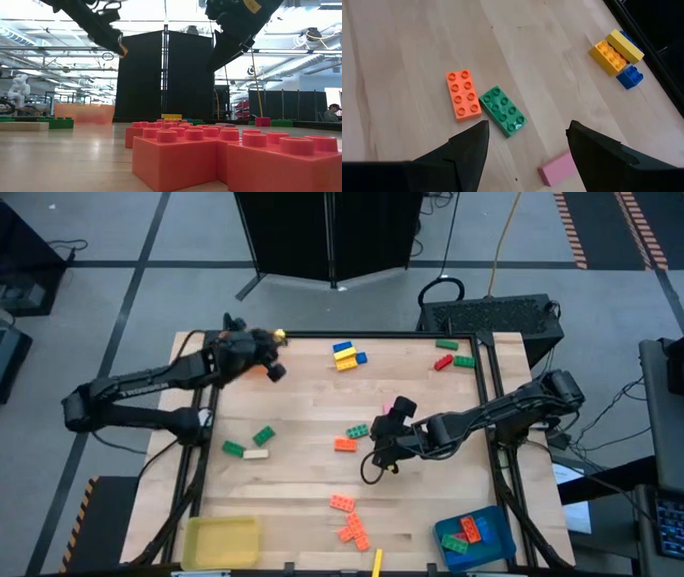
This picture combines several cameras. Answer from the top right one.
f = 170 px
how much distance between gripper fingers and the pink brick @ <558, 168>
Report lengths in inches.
Approximately 5.5 inches.
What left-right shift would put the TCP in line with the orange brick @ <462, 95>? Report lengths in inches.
2.9 inches left.
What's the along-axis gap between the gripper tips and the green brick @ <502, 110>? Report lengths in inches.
Approximately 4.2 inches.
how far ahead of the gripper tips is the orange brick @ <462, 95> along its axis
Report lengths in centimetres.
Approximately 10.7 centimetres.
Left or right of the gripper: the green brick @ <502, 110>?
Left.
